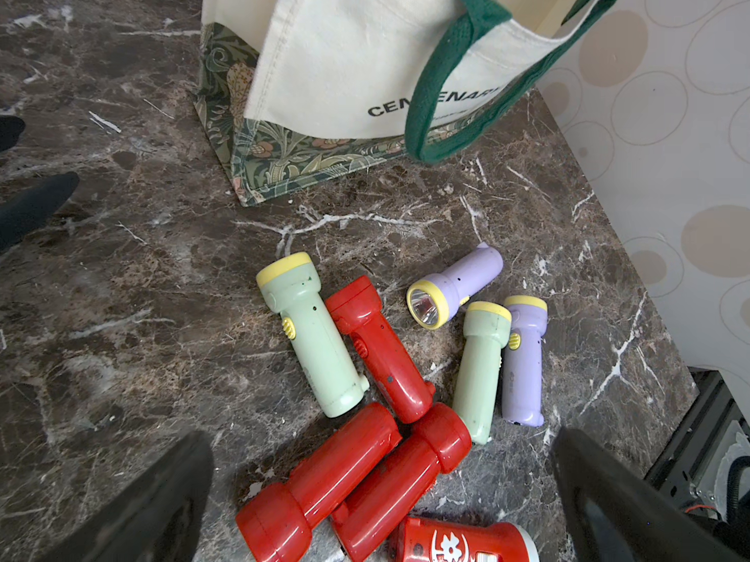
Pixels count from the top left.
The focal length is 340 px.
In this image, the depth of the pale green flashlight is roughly 26.1 cm.
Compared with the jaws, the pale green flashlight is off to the left.
